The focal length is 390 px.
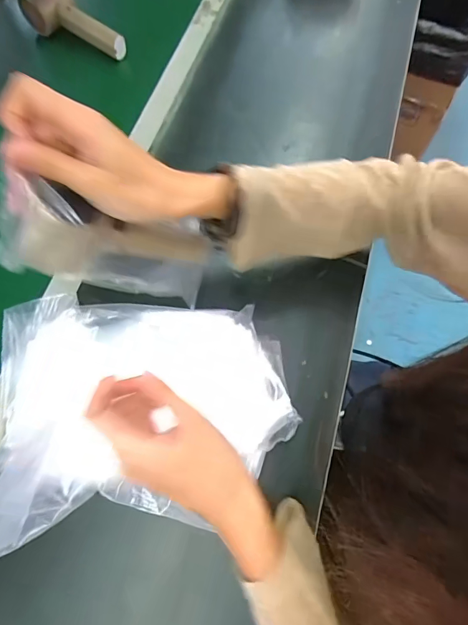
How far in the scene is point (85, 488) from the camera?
301 mm

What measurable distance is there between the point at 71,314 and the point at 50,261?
0.118 meters

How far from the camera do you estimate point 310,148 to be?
544mm

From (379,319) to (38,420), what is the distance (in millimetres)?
1085

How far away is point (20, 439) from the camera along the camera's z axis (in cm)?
33.2

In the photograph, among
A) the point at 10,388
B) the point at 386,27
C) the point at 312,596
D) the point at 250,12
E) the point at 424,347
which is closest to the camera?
the point at 312,596

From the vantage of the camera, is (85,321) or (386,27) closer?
(85,321)

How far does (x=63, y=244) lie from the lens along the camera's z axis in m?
0.295

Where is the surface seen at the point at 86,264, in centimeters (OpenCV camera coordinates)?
(-11.8, -3.8, 31.4)

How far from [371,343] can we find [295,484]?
0.886 meters

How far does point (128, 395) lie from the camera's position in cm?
26.8

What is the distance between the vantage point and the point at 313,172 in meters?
0.340

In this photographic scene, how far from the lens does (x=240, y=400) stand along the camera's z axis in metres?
0.414

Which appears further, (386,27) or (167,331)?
(386,27)

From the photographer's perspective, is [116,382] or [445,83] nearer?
[116,382]

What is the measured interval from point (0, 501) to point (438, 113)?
1.194 meters

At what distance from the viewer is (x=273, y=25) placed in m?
0.607

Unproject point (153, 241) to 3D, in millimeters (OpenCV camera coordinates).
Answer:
(-70, -62, 339)

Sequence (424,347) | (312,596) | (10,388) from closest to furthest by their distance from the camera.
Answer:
1. (312,596)
2. (10,388)
3. (424,347)

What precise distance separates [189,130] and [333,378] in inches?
14.76

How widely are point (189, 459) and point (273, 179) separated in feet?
0.742

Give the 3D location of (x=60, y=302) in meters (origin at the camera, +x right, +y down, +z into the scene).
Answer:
(-0.175, -0.010, 0.398)

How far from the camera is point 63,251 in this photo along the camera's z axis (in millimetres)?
299
